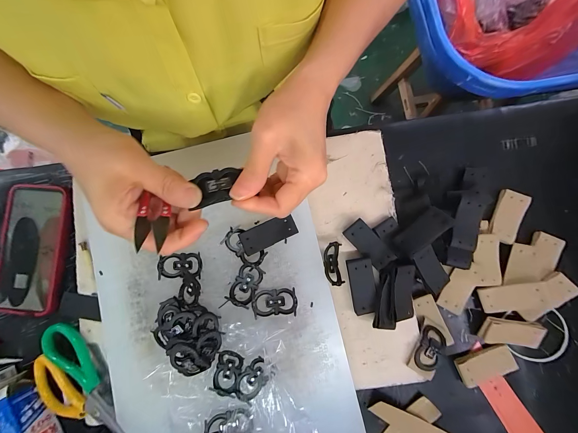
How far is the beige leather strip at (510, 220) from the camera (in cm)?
30.0
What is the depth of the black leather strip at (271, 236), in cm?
27.4
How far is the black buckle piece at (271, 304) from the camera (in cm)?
26.4
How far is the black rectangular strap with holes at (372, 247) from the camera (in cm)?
28.2
